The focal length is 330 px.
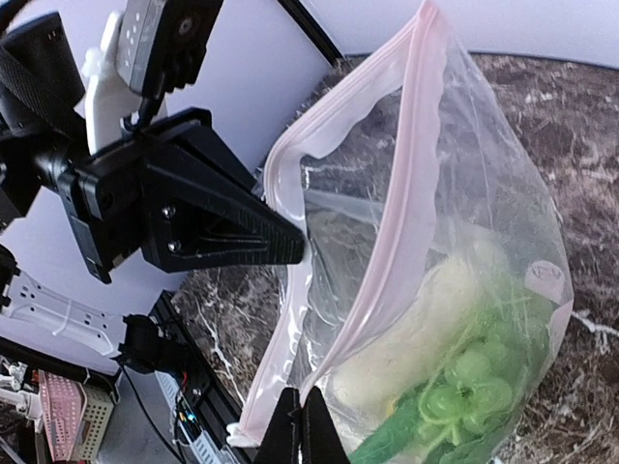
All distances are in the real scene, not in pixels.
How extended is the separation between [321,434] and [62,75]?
0.207 m

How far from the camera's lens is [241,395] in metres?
0.448

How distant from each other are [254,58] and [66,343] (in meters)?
0.784

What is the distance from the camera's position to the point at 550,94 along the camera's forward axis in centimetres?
35.2

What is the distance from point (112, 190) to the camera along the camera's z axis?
0.123 m

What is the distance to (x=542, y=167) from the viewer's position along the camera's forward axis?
1.073 ft

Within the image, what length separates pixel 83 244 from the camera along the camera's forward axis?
0.136 metres

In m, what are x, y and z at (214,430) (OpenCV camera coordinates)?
(-0.134, 0.308, 0.441)

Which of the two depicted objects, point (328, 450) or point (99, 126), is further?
point (99, 126)

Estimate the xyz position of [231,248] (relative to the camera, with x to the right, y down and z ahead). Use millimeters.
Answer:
(-32, 8, 153)

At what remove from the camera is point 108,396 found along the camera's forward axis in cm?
65.0

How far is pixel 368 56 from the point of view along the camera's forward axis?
67.8 centimetres

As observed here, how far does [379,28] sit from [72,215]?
27.55 inches

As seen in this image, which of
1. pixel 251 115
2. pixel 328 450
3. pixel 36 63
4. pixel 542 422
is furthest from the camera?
pixel 251 115

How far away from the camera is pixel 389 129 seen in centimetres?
51.9

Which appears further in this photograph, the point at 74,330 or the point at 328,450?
the point at 74,330

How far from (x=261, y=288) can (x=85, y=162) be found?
1.387ft
